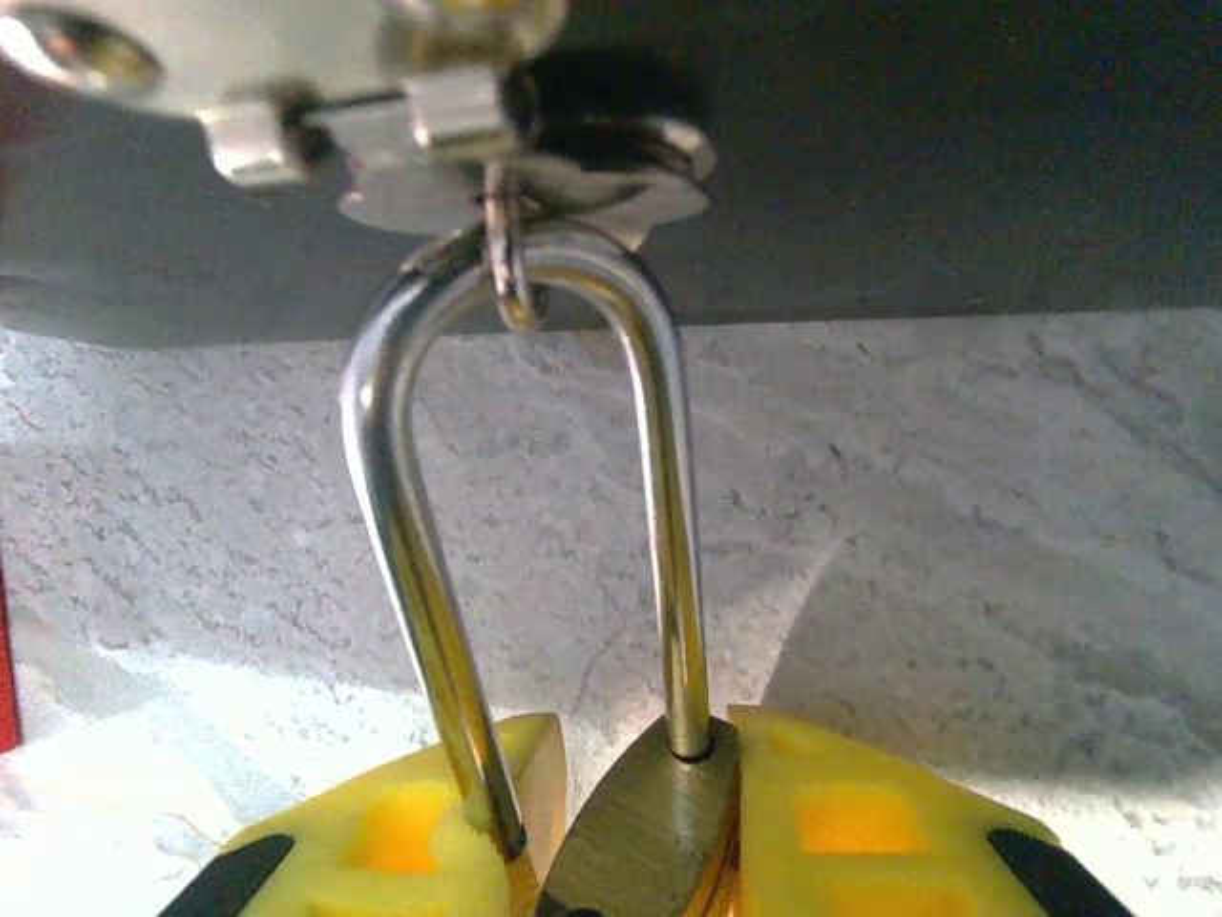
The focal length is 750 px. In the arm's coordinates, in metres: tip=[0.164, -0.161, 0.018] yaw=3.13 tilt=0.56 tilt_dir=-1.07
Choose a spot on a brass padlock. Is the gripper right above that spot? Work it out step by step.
Brass padlock: at (652, 839)
Going straight down, the gripper lands at: (630, 741)
Error right in the image: about 0.008 m
Error up in the image: about -0.003 m
Image right, in the arm's axes = (cos(yaw), sin(yaw)) = (cos(3.13), sin(3.13)) = (-1.000, 0.012)
Image up, in the arm's axes = (-sin(yaw), cos(yaw)) = (-0.012, -1.000)
Move = error right * image right + error up * image up = 0.008 * (-1.000, 0.012) + (-0.003) * (-0.012, -1.000) = (-0.008, 0.003) m
New position = tip + move = (0.164, -0.161) + (-0.008, 0.003) = (0.156, -0.158) m
Distance to move = sqrt((-0.008)^2 + 0.003^2) = 0.009 m
Lined up (within 0.02 m)? 0.009 < 0.02, so yes
